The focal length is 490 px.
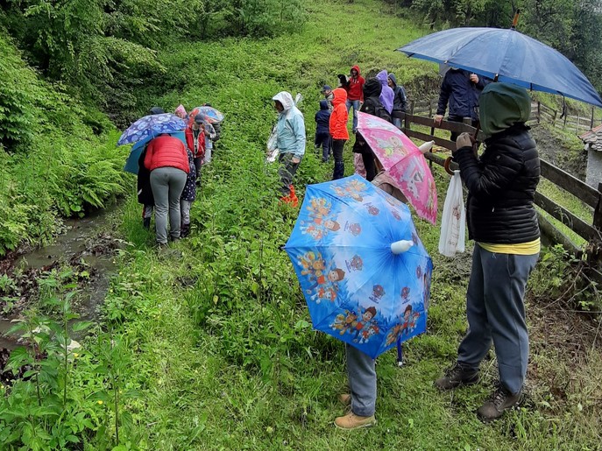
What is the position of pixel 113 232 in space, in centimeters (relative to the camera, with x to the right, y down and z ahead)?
(-282, 11, 727)

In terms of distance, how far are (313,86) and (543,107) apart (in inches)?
883

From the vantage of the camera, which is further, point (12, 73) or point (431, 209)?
point (12, 73)

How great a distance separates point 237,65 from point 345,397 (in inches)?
740

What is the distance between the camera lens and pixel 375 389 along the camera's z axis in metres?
3.60

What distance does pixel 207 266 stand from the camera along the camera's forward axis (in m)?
5.59

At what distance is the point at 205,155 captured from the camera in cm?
880

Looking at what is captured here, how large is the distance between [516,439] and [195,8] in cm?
2304

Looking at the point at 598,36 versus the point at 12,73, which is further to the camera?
the point at 598,36

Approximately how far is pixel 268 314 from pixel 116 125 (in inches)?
402

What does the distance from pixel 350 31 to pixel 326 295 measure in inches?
1197

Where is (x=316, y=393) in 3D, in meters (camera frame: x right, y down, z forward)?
(0.13, 1.35, 3.93)

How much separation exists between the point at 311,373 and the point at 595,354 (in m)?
2.50

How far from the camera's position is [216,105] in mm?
14306

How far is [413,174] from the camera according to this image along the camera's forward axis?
383 centimetres

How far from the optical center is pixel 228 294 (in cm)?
492

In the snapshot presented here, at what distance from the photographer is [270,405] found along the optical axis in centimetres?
378

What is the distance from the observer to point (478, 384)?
4.16 m

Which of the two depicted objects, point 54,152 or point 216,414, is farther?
point 54,152

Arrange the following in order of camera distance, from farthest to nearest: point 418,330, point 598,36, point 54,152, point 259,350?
point 598,36 > point 54,152 > point 259,350 > point 418,330

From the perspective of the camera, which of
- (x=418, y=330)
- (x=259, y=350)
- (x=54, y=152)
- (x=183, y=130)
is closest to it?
(x=418, y=330)

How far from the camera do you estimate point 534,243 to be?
11.6ft

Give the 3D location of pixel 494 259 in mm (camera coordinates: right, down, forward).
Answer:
(1385, 245, 3530)
